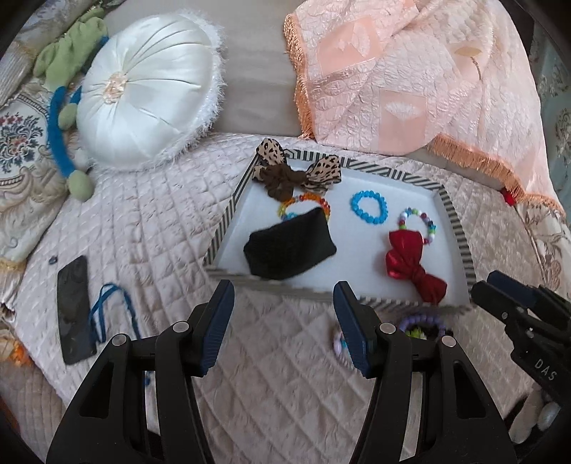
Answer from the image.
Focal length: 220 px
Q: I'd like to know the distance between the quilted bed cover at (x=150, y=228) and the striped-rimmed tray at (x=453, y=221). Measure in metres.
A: 0.461 m
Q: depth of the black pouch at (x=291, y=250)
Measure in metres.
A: 0.227 m
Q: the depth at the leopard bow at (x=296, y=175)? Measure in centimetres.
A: 29.2 cm
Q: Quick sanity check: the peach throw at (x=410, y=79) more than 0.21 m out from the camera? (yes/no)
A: yes
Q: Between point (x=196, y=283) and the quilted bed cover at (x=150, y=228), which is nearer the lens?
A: point (x=196, y=283)
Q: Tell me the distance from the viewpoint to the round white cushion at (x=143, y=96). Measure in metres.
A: 0.279 m
